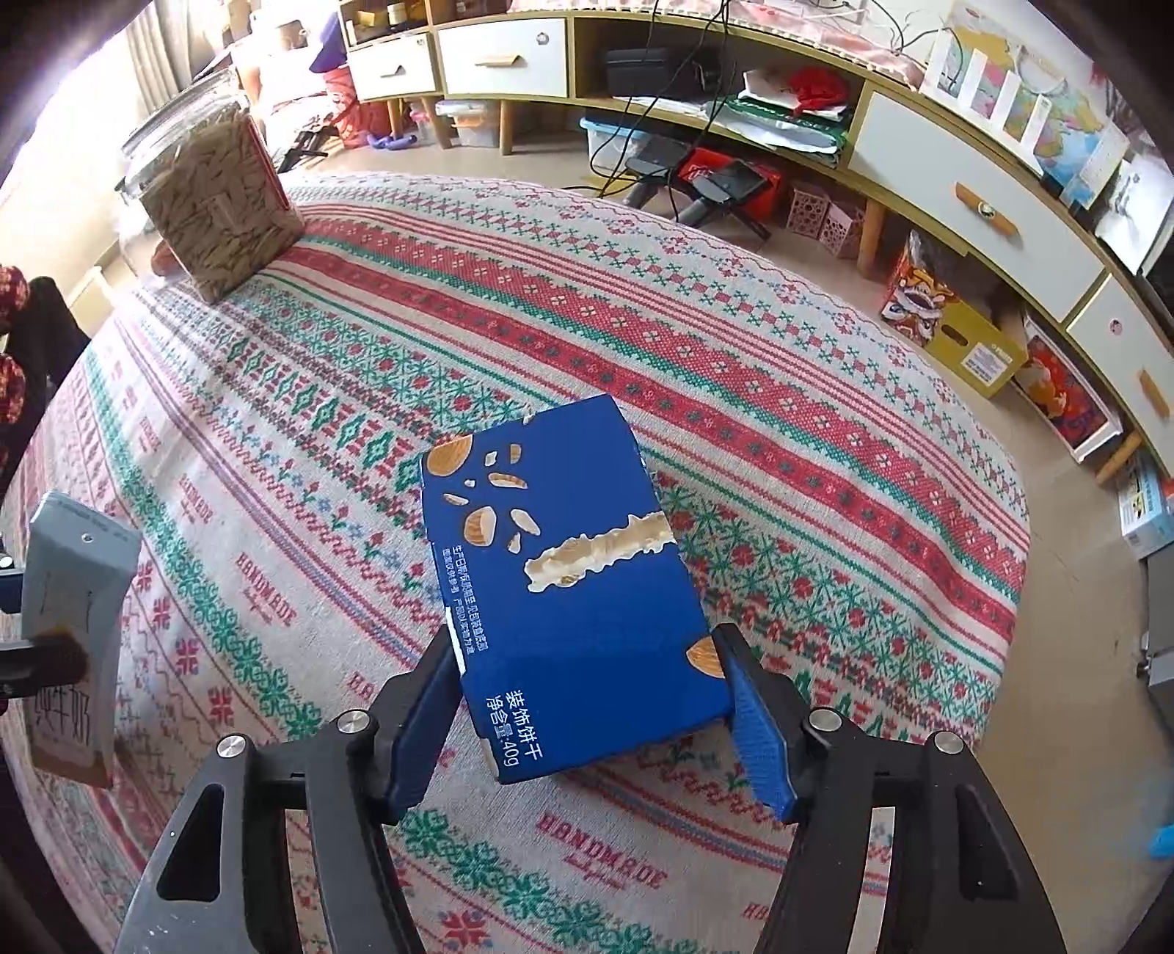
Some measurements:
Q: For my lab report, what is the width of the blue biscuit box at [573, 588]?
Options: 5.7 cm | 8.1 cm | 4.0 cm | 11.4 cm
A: 5.7 cm
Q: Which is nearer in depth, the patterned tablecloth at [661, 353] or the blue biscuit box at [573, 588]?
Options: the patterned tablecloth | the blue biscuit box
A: the blue biscuit box
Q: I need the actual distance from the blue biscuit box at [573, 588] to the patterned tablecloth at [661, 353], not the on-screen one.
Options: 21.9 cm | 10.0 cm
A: 10.0 cm
